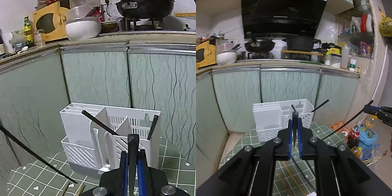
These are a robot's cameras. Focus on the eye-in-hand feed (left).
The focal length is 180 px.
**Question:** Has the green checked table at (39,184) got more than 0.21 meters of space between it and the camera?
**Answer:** Yep

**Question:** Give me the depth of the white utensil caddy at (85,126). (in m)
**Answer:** 0.417

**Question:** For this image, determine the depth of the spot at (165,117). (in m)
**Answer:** 0.687

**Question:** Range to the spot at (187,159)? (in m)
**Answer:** 0.675

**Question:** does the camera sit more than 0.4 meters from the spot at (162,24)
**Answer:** Yep

